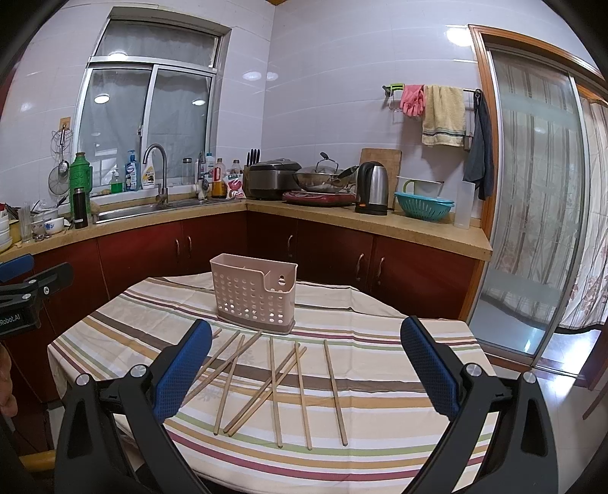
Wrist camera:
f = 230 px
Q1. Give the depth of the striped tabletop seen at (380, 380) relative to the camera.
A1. It's 36.0 cm away.

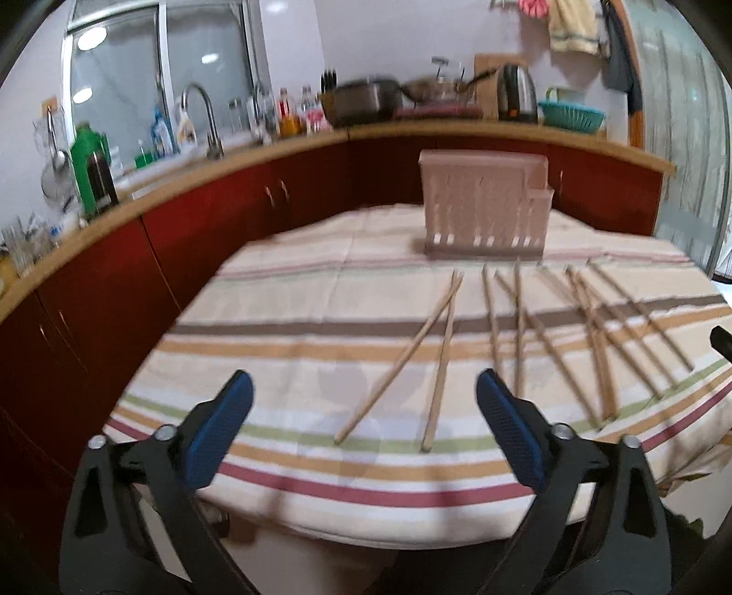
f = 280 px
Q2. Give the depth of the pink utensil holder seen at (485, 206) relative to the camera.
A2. It's 33.1 cm away.

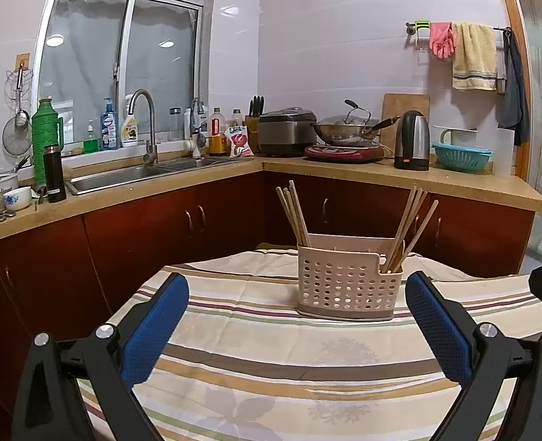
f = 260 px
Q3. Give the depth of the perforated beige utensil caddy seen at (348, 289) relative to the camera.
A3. It's 43.1 cm away.

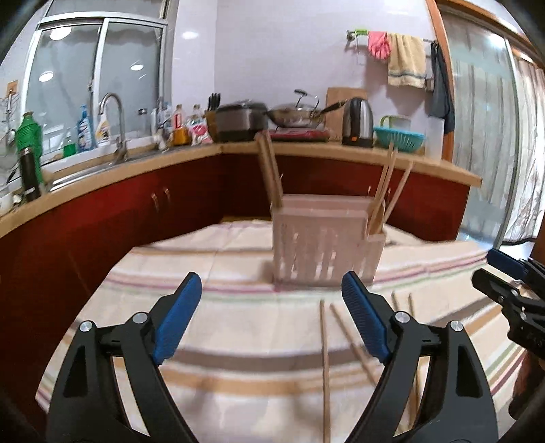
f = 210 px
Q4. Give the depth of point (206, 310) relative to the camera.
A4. It's 29.8 cm away.

